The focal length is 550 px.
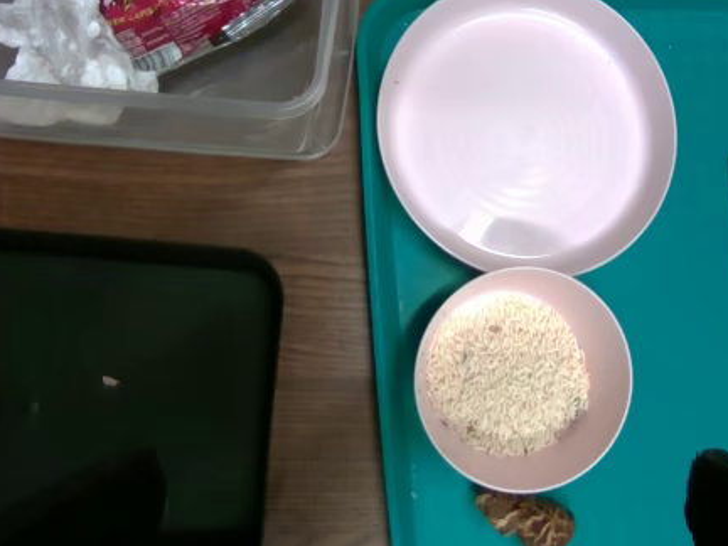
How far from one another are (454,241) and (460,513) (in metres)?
0.164

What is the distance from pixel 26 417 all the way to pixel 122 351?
60mm

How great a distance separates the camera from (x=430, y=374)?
0.317 m

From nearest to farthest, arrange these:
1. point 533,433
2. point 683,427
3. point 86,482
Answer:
point 86,482
point 533,433
point 683,427

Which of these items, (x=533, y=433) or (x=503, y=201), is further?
(x=503, y=201)

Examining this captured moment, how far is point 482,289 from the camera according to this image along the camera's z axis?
1.012ft

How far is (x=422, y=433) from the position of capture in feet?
1.072

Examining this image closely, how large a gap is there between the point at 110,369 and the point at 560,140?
30.1cm

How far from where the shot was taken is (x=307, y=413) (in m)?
0.328

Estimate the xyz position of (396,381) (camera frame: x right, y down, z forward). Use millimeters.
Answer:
(20, 65, 325)

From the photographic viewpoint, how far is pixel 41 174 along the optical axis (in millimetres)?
332

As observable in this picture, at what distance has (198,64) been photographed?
336mm

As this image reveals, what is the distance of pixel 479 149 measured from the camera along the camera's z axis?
1.103ft

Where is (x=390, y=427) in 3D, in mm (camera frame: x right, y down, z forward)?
(16, 89, 316)

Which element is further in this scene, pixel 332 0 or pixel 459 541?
pixel 459 541

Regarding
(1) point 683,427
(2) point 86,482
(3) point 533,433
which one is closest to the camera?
(2) point 86,482

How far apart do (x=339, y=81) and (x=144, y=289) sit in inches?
6.54

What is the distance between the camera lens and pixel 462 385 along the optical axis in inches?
12.38

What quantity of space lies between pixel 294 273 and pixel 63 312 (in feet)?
0.420

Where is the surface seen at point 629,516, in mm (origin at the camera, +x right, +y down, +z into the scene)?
(168, 154, 327)

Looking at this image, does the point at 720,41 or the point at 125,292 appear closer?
the point at 125,292

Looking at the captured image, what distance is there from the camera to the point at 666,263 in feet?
1.117

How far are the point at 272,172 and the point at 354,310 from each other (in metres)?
0.096
